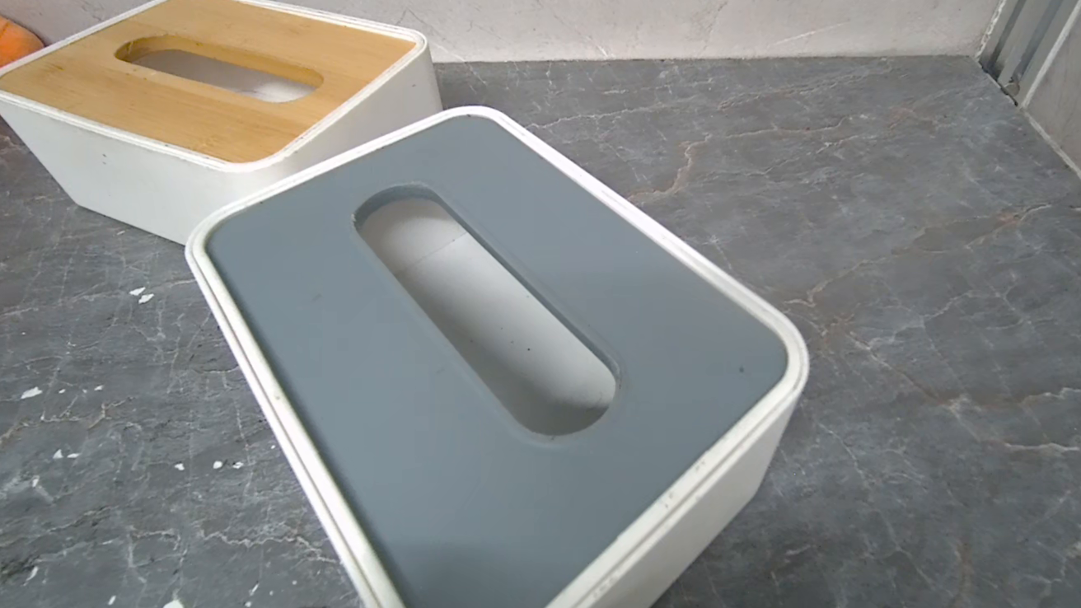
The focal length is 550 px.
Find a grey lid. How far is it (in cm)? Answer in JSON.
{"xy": [488, 508], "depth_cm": 12.7}
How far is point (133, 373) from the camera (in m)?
0.226
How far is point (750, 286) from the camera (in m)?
0.255
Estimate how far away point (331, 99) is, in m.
0.248
